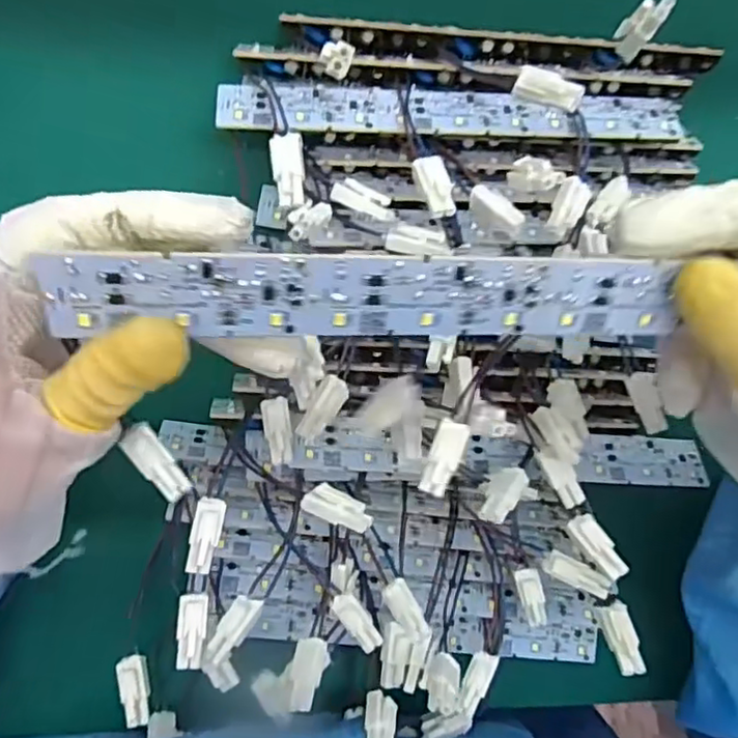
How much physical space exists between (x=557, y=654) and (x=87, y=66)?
0.444 meters

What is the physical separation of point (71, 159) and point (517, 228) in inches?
12.79

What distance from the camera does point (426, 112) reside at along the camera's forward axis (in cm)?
27.2

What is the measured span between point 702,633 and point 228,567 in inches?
8.24

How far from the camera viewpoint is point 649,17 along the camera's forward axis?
0.706 ft

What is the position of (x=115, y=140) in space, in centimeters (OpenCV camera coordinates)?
(-17.3, -15.6, 45.4)

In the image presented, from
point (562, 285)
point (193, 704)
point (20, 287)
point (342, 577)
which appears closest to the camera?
point (20, 287)

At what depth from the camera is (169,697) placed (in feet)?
0.980

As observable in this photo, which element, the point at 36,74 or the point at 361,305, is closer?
the point at 361,305

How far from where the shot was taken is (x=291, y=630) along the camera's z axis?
0.300m

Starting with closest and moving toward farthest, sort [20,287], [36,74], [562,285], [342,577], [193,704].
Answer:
[20,287] → [562,285] → [342,577] → [193,704] → [36,74]

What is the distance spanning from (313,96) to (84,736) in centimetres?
30.6

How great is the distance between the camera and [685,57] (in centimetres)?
29.6

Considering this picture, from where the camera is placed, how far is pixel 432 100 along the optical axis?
0.277 metres

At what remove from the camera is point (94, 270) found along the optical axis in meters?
0.158

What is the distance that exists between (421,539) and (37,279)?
20.0 cm

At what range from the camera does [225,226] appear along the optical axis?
166mm

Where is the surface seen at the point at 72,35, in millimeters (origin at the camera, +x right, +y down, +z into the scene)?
(-186, -209, 416)

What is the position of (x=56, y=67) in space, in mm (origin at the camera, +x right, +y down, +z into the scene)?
(-194, -187, 413)

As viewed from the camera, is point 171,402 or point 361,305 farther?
point 171,402

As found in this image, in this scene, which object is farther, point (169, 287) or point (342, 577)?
point (342, 577)

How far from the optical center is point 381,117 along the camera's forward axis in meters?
0.269

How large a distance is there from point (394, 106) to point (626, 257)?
0.135m
